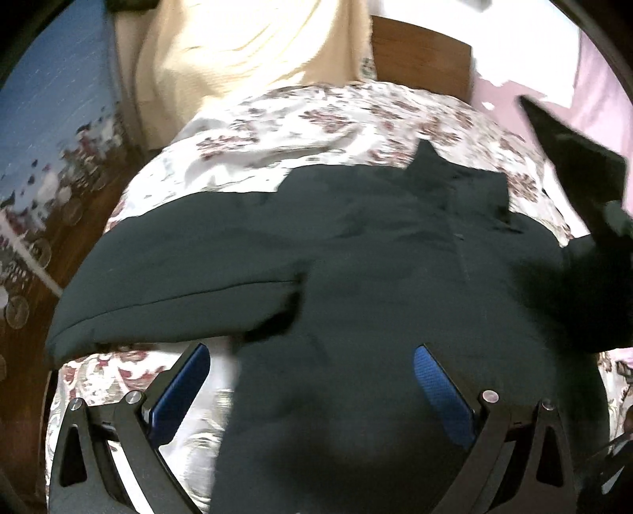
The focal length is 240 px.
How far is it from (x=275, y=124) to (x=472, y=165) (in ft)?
1.68

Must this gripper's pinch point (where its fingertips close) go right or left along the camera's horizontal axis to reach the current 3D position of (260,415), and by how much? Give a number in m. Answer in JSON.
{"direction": "left", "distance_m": 0.040}

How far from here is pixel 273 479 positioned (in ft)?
0.42

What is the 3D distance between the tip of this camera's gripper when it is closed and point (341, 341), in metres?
0.09

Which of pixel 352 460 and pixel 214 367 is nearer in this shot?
pixel 352 460

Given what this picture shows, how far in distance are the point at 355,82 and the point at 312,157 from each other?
1.05 meters

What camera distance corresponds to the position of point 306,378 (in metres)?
0.19

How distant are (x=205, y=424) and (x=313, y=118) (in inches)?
25.93

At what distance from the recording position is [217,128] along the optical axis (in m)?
0.45

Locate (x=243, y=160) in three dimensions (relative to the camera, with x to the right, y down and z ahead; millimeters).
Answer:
(-122, -203, 384)

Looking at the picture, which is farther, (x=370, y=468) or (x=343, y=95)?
(x=343, y=95)

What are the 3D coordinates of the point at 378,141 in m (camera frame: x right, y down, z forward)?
(0.151, -0.313, 0.495)

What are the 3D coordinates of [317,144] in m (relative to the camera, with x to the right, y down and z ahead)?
(0.010, -0.270, 0.448)

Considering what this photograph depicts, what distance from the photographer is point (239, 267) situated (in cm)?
23.0

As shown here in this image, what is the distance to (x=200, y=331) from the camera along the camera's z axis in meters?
0.19

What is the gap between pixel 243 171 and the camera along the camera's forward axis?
15.27 inches

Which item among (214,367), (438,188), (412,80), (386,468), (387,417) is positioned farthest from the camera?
(412,80)

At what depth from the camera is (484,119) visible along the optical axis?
803 mm

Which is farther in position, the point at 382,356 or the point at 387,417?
the point at 382,356

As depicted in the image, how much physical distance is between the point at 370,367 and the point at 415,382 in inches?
1.70

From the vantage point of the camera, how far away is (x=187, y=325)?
187mm

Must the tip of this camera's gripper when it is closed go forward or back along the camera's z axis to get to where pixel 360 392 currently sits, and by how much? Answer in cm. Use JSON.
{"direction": "forward", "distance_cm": 5.1}

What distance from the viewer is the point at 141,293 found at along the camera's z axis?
7.57 inches

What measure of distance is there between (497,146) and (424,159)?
0.66 meters

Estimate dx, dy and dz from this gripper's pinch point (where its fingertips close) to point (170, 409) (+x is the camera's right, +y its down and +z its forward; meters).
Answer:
(-0.050, 0.012, -0.065)

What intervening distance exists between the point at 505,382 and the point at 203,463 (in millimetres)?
291

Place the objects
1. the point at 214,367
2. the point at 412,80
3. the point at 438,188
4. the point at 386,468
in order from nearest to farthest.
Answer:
the point at 386,468, the point at 214,367, the point at 438,188, the point at 412,80
